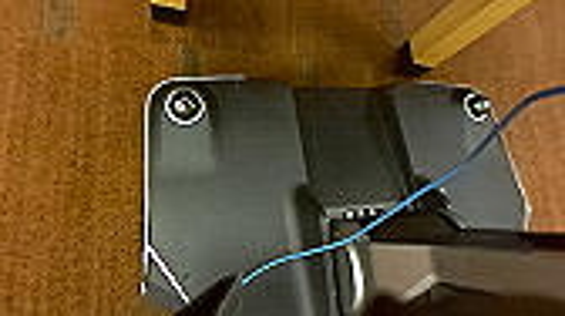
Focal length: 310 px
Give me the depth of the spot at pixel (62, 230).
Roughly 24.8 inches

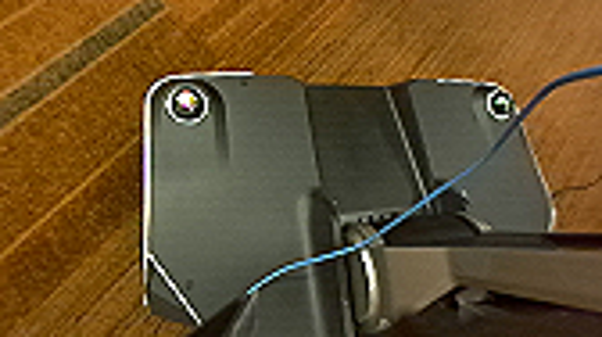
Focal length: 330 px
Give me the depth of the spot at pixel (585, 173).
Roughly 37.7 inches

